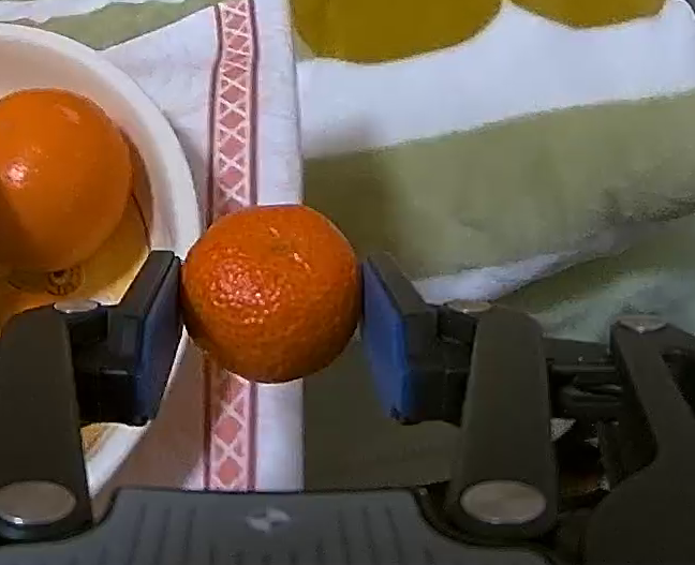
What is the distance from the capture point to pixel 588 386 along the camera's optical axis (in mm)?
98

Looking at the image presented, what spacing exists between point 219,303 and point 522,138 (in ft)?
0.963

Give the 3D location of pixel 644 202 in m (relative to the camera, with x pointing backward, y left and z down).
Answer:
(-0.404, -0.157, -0.036)

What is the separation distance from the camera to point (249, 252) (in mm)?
134

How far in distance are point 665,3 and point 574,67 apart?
7.9 cm

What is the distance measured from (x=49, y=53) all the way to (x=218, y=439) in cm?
14.3

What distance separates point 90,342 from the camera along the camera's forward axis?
0.105 metres

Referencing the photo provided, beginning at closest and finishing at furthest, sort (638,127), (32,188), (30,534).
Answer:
(30,534), (32,188), (638,127)

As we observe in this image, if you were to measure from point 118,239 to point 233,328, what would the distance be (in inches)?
5.10

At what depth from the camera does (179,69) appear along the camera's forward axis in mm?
304

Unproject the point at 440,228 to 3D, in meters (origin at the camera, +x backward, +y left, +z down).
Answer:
(-0.416, -0.048, -0.027)

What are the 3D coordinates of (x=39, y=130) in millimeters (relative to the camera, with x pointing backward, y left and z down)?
(-223, 91, -43)

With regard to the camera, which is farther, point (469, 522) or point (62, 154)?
point (62, 154)

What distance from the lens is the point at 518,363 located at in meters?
0.090

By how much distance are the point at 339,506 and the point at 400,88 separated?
36.4 cm

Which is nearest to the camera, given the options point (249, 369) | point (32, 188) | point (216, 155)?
point (249, 369)

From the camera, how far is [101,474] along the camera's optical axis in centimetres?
17.9

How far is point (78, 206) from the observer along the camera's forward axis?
22.5cm

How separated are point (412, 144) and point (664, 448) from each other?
34.9cm

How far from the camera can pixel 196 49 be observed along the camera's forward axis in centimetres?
30.9

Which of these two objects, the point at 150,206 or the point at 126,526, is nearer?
the point at 126,526

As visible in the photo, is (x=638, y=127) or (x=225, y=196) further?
(x=638, y=127)

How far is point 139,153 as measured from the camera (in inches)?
9.74
